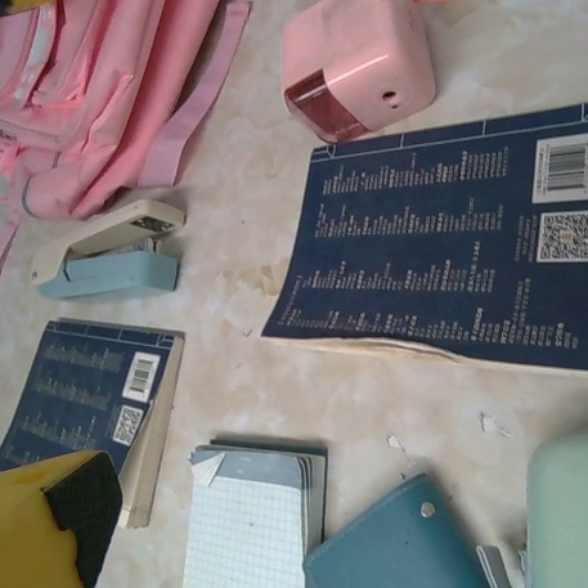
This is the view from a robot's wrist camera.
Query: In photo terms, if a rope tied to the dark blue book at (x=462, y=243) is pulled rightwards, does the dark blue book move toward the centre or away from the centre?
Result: away from the centre
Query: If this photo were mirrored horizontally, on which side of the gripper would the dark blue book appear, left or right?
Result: left
